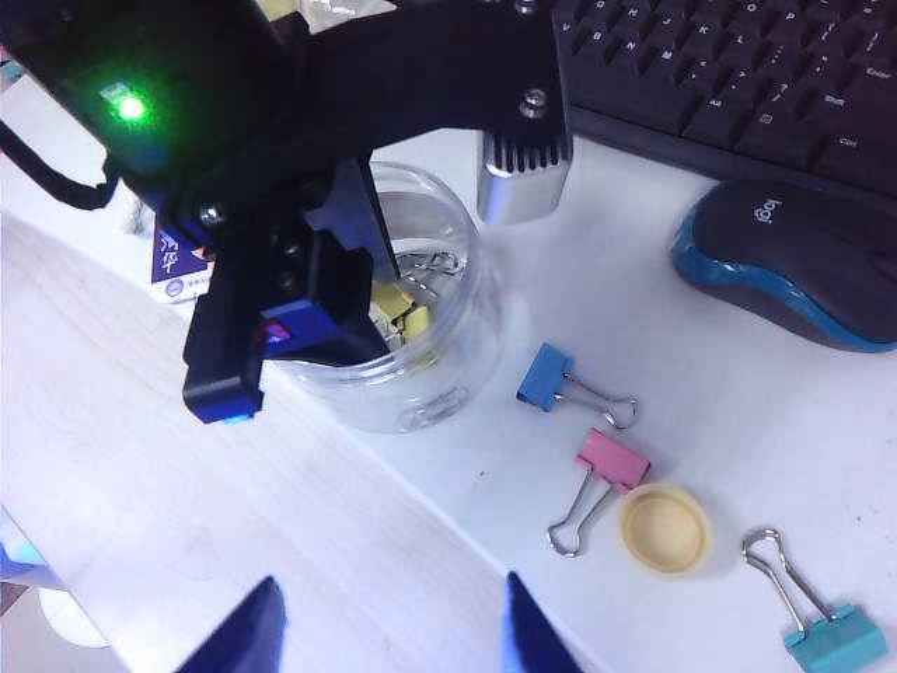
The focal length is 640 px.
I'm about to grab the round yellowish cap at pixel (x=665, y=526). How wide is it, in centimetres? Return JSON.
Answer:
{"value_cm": 3.1}
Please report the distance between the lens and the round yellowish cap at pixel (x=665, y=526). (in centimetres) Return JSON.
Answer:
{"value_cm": 23.8}
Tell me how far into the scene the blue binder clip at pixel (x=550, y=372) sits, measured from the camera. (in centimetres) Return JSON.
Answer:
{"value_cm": 27.2}
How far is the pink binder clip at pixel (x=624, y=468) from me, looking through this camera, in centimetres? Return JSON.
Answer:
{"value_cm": 24.7}
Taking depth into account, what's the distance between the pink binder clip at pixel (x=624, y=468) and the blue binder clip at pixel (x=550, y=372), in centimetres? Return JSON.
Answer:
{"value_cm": 5.0}
